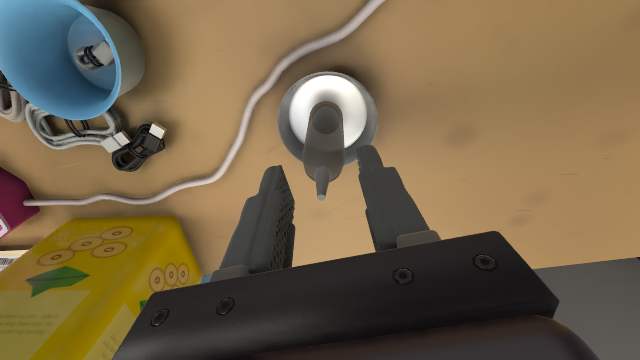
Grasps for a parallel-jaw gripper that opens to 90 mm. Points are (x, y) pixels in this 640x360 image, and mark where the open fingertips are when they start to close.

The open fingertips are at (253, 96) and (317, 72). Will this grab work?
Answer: No

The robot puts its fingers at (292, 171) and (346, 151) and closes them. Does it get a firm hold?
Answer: Yes

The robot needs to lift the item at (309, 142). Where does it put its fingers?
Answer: [[280, 173], [367, 161]]

